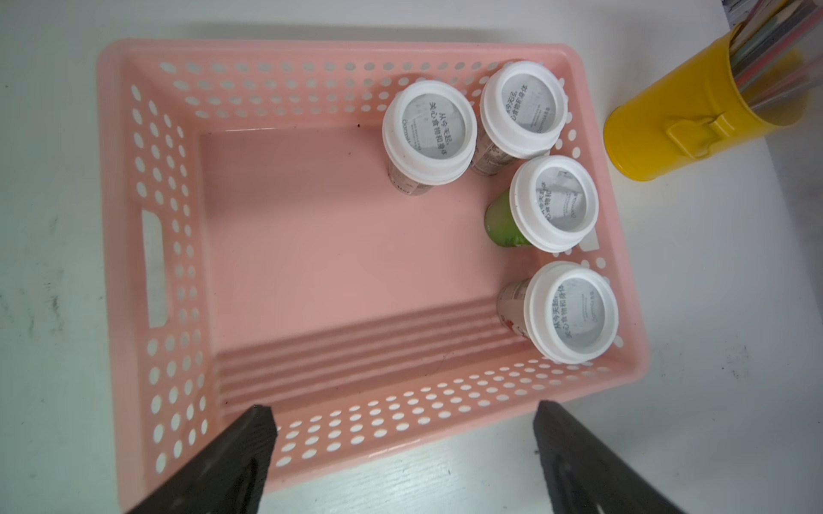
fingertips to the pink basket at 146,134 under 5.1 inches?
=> Nope
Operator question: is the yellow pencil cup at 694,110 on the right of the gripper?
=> Yep
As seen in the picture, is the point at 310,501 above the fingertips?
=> Nope
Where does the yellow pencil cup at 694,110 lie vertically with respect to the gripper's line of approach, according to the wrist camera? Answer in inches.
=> up: 3.1
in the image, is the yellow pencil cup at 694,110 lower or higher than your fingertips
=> Higher
